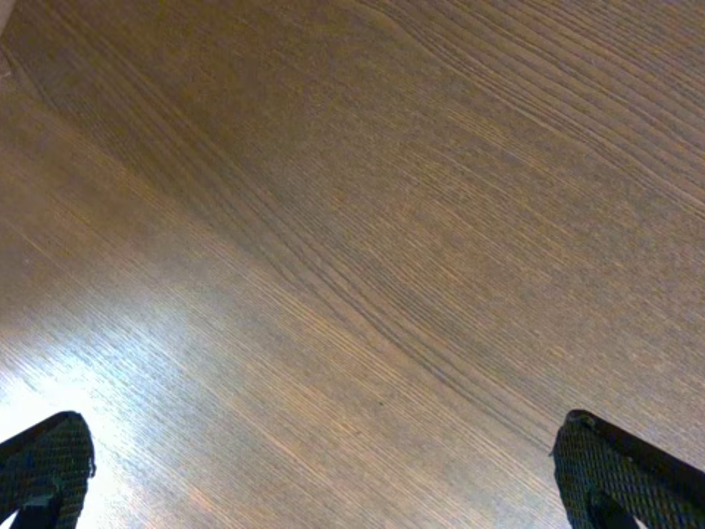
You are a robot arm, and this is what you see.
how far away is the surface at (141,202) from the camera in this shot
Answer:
The surface at (141,202) is at a depth of 34.5 cm.
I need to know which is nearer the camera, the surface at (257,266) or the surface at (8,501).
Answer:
Looking at the surface at (257,266) and the surface at (8,501), the camera sits closer to the surface at (8,501).
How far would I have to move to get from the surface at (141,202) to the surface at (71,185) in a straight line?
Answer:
Going straight from the surface at (141,202) to the surface at (71,185) covers 6.4 cm.
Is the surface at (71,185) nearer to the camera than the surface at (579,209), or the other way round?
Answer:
Between the surface at (579,209) and the surface at (71,185), the one more in the foreground is the surface at (579,209).
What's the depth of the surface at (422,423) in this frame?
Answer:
The range from the camera to the surface at (422,423) is 31.6 cm.
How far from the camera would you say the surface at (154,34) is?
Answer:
The surface at (154,34) sits 33.5 cm from the camera.
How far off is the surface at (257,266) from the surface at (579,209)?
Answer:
The surface at (579,209) and the surface at (257,266) are 20.8 cm apart.
